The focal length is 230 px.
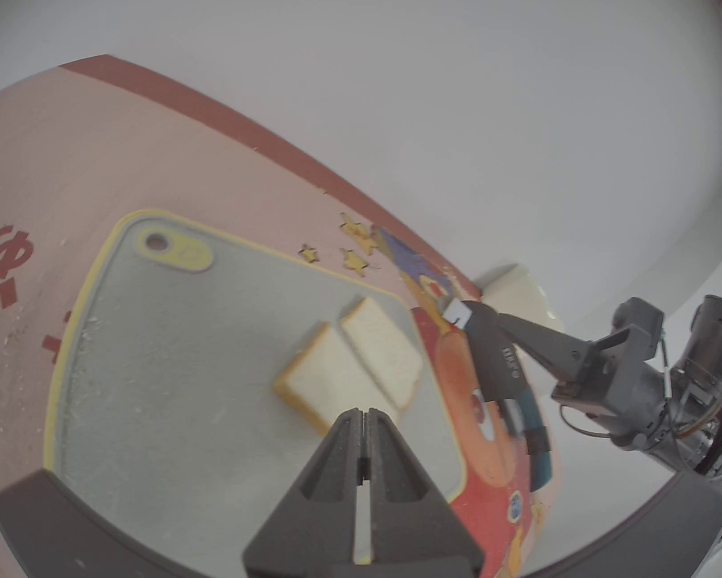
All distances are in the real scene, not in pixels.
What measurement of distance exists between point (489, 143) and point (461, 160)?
58 mm

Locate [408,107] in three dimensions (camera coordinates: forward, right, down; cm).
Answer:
(29.1, 7.3, -27.3)

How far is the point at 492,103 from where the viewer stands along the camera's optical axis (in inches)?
10.67

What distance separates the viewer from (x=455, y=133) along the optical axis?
316 millimetres

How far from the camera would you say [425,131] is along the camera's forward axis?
31.9 cm

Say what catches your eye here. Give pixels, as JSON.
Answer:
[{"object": "halves", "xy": [326, 385]}]

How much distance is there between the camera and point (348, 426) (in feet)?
0.248

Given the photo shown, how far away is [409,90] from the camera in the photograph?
0.889 ft

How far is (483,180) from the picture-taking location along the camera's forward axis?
379mm

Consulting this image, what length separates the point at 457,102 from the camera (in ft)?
0.912

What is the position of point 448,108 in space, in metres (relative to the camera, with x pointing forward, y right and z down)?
(0.286, 0.134, -0.276)

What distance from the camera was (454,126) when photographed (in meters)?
0.309
